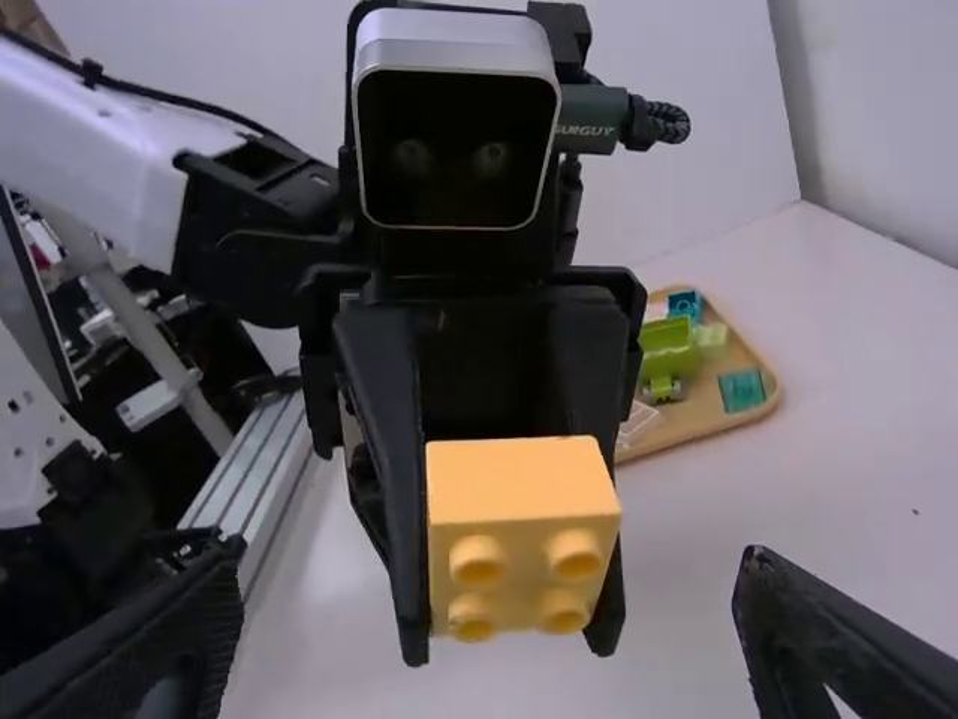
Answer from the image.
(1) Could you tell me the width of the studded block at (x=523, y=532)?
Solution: 3.1 centimeters
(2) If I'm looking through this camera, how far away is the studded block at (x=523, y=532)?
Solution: 9.6 centimeters
